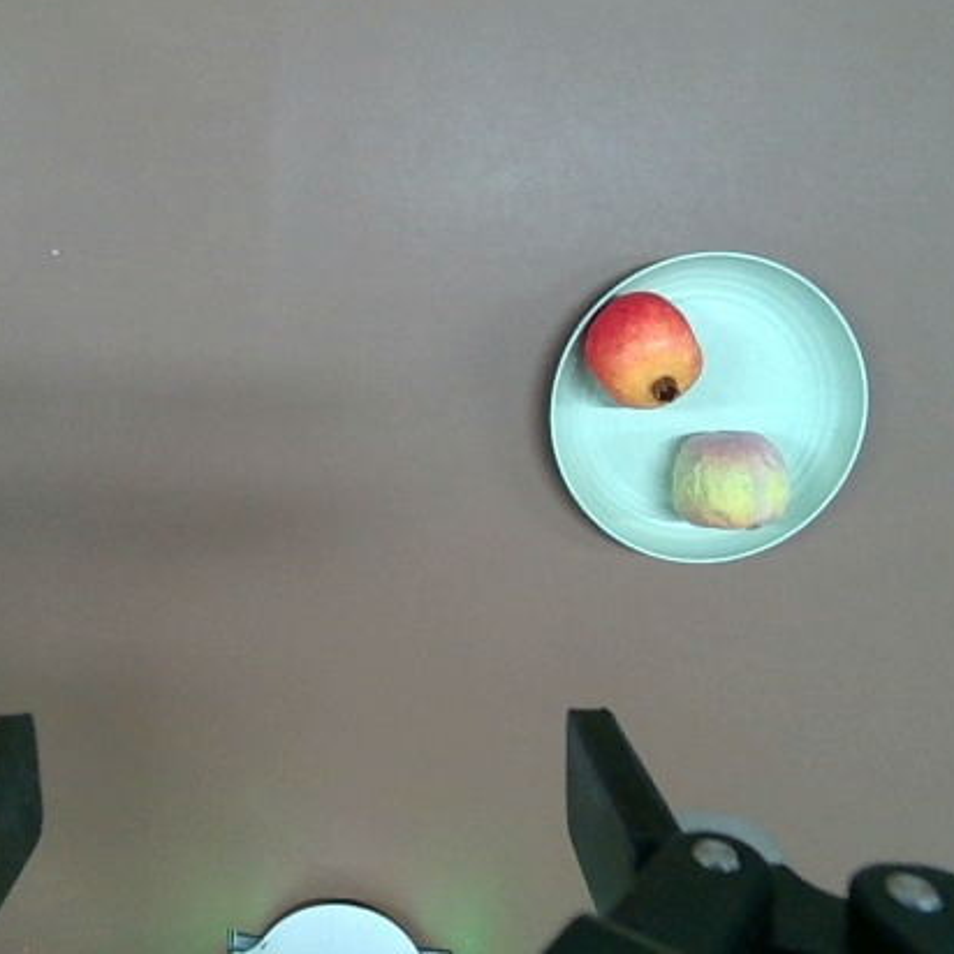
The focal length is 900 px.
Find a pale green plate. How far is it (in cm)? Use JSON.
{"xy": [786, 369], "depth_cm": 64.5}
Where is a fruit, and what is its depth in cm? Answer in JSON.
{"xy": [642, 350], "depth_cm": 58.9}
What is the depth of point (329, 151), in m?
0.64
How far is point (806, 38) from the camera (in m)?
0.61
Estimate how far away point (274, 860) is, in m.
0.73
